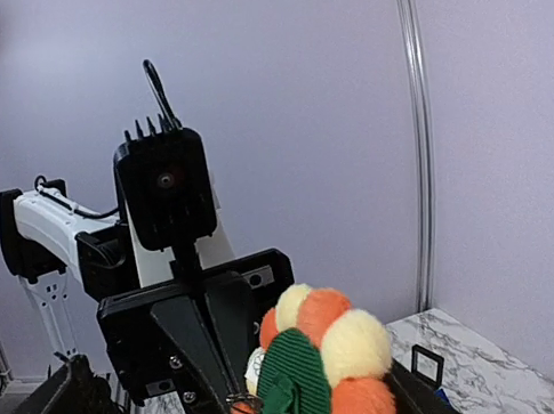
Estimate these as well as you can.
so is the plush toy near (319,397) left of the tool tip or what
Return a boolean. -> false
